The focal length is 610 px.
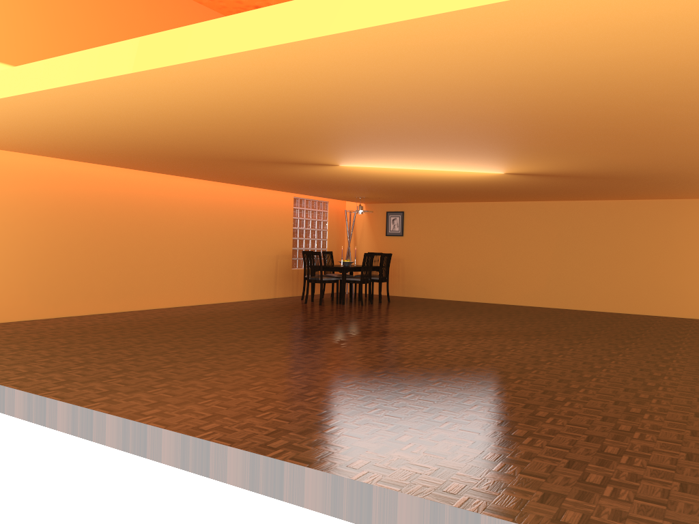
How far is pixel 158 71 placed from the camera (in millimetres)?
2935

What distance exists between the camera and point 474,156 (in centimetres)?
533

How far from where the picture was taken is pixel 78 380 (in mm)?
3809

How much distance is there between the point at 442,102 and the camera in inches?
133

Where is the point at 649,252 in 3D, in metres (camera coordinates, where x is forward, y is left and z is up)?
(8.97, -4.44, 0.14)

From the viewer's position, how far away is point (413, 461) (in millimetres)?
2532

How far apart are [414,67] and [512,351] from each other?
3.32 m

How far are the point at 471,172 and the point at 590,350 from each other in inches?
85.7

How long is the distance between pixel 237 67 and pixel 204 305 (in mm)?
6128

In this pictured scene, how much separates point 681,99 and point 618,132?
0.91 m

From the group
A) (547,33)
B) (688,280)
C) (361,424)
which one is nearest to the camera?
(547,33)

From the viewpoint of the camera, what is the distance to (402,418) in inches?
125

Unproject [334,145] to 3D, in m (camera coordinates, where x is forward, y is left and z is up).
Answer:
(4.96, 0.12, 0.95)

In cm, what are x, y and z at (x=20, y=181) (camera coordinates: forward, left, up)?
(636, 346, 84)

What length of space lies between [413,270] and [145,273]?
196 inches

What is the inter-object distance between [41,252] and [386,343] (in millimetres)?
3907

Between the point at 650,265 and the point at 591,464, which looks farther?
the point at 650,265

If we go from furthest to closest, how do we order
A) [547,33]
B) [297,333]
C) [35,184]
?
[35,184], [297,333], [547,33]

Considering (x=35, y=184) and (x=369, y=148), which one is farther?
(x=35, y=184)

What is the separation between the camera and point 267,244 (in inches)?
386

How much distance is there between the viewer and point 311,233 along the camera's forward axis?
10.9 metres

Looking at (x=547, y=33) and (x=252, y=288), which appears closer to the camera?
(x=547, y=33)

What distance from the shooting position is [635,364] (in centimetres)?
494
